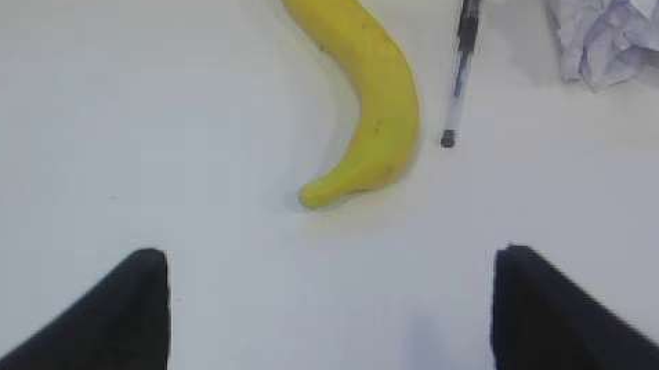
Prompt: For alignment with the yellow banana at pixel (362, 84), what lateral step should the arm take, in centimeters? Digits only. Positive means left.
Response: -2.3

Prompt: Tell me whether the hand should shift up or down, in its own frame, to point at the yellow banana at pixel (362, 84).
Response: down

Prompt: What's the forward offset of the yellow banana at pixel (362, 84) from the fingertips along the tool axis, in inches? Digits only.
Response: 11.7

